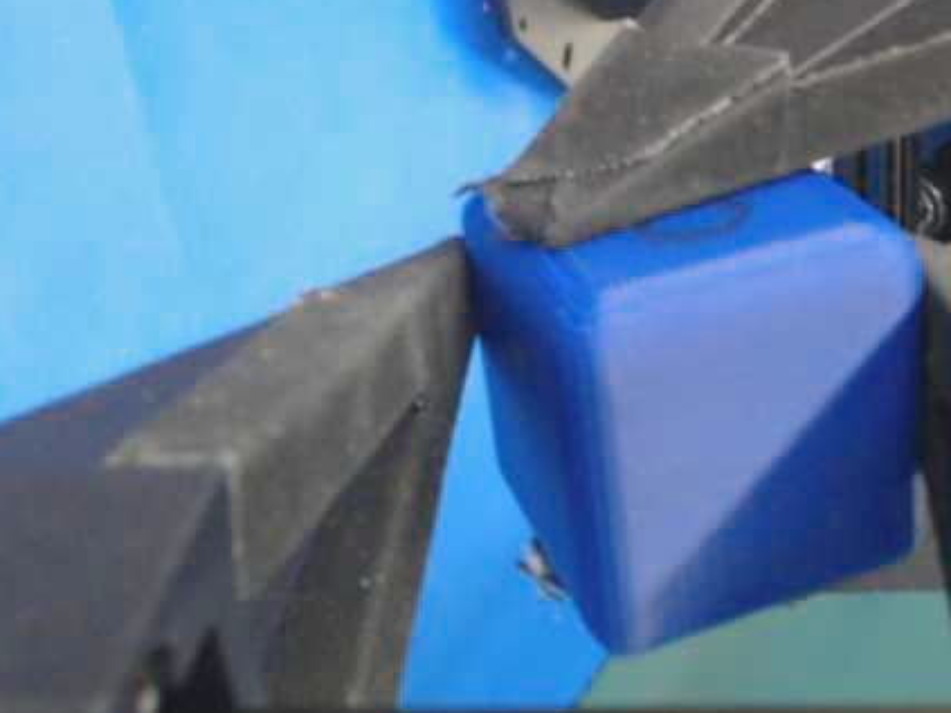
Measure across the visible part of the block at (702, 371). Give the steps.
Real size: about 3.9 cm
Edges: (688, 209), (725, 621)
Size in pixels = sqrt((725 - 688)^2 + (621 - 209)^2) = 414 px
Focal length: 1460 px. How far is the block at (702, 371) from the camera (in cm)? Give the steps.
Depth = focal length * real size / size in pixels = 1460 * 3.9 / 414 = 13.8 cm
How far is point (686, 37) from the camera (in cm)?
17.1
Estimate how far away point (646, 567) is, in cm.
13.2
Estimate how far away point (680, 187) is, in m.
0.14
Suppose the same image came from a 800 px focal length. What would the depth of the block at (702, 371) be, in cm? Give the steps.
Depth = focal length * real size / size in pixels = 800 * 3.9 / 414 = 7.5 cm
